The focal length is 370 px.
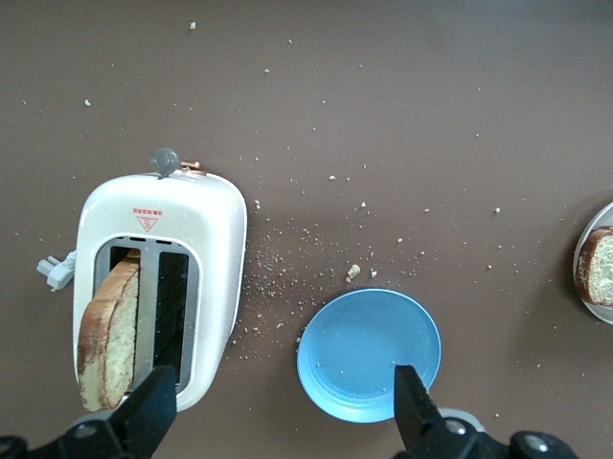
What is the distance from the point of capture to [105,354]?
0.262m

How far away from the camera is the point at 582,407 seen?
1.874 ft

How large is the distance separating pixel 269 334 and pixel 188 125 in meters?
0.292

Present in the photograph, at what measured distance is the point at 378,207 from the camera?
19.26 inches

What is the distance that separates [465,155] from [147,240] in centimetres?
39.7

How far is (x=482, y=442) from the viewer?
0.100 m

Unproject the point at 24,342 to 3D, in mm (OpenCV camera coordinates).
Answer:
(-376, 144, 485)

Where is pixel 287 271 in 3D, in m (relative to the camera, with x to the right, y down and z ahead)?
(-0.029, 0.050, 0.495)

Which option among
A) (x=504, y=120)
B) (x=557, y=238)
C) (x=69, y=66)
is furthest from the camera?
(x=557, y=238)

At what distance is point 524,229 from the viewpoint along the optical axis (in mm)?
510

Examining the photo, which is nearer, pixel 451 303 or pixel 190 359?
pixel 190 359

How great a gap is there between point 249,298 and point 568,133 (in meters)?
0.480

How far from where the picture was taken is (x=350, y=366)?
0.523 meters

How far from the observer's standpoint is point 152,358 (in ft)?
1.106

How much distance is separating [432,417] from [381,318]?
405mm

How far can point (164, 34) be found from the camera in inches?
17.00

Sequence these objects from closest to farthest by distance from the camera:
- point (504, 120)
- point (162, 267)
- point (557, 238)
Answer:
point (162, 267) → point (504, 120) → point (557, 238)

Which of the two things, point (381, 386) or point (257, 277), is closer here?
point (257, 277)

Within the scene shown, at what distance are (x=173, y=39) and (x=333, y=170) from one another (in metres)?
0.245

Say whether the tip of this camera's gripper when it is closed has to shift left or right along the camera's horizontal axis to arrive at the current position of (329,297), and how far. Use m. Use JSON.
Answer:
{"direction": "right", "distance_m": 0.038}

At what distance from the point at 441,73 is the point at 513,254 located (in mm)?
266

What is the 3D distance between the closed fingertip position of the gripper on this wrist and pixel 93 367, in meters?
0.171

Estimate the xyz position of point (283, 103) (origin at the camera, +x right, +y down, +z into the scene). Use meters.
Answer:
(-0.032, -0.160, 0.456)

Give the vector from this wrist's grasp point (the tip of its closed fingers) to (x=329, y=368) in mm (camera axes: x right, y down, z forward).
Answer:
(37, 128, 356)

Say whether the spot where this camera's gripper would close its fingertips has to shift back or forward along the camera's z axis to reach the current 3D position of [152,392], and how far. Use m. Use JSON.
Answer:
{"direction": "back", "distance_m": 0.036}

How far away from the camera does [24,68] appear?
1.400 ft

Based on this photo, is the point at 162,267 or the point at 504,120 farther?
the point at 504,120
